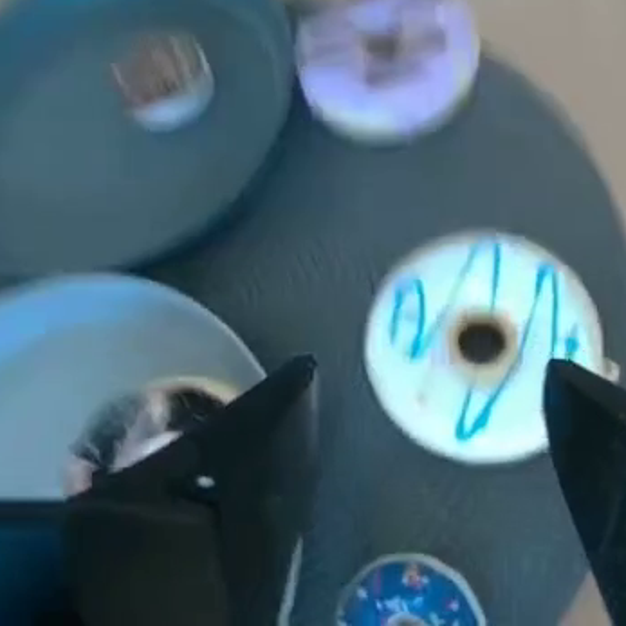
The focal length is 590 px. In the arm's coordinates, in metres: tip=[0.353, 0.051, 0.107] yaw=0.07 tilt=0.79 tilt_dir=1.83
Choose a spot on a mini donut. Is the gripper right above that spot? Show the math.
Mini donut: pixel (408, 592)
Where the gripper would land: (467, 477)
Offset right in the image ~ -0.020 m
Offset up in the image ~ -0.037 m
Image right, in the arm's axes = (cos(yaw), sin(yaw)) = (cos(0.07), sin(0.07)) = (0.998, 0.070)
Image up, in the arm's axes = (-sin(yaw), cos(yaw)) = (-0.070, 0.998)
Move = offset right * image right + offset up * image up = -0.020 * (0.998, 0.070) + (-0.037) * (-0.070, 0.998) = (-0.017, -0.038) m
Target = tip + move = (0.353, 0.051) + (-0.017, -0.038) = (0.336, 0.013) m
Distance to move = sqrt((-0.017)**2 + (-0.038)**2) = 0.042 m
Lined up (within 0.02 m)? 0.042 >= 0.02, so no
